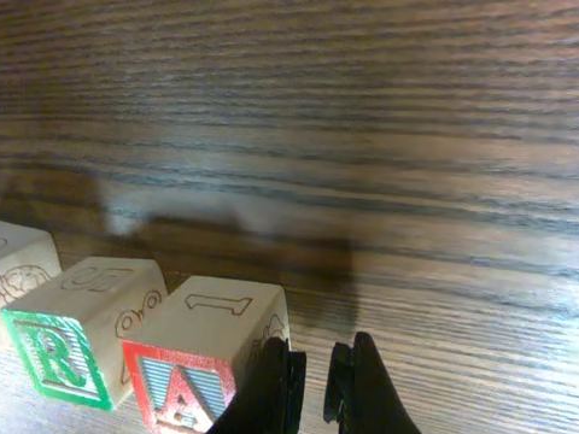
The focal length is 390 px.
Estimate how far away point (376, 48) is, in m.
0.078
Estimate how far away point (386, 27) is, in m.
0.076
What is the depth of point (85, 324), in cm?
9.4
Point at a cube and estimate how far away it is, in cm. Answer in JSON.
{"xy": [212, 344], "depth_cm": 8.7}
